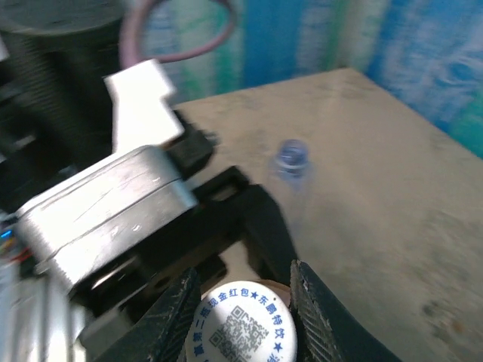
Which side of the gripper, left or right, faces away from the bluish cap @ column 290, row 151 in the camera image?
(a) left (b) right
(a) left

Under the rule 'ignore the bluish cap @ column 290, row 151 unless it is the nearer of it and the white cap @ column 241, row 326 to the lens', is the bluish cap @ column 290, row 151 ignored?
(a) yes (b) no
(a) yes

